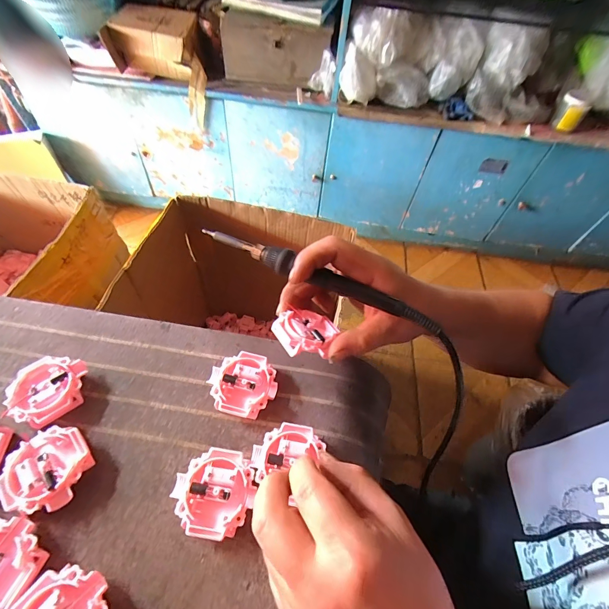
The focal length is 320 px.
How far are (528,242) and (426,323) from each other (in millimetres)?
1382

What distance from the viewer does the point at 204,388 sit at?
276mm

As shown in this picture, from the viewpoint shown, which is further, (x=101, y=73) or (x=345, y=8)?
(x=101, y=73)

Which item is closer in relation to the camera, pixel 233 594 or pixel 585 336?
pixel 233 594

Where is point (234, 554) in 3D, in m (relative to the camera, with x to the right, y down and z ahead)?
(-0.046, 0.164, 0.213)

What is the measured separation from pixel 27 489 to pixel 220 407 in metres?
0.131

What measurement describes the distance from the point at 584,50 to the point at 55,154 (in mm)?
1827

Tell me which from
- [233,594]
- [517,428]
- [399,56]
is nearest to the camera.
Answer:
[233,594]

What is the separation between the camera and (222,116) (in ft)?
3.368

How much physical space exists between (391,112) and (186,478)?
1.082 m

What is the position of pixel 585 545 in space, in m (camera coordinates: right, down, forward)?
(0.179, 0.153, 0.205)

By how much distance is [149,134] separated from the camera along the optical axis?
109.5cm

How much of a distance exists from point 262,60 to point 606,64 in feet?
3.235

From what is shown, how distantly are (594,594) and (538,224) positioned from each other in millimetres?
1351

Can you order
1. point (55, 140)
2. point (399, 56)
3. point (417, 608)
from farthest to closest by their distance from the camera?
point (55, 140) → point (399, 56) → point (417, 608)

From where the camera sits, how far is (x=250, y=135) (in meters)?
1.072

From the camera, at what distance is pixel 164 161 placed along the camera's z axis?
1175 mm

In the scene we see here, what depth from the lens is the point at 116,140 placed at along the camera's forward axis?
1144 millimetres

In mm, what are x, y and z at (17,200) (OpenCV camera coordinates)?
(-653, -238, 736)

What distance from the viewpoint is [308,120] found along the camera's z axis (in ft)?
3.317

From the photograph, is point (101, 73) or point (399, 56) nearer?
point (399, 56)

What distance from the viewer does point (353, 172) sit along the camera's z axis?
3.736 ft

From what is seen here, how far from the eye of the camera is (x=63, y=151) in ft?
3.991
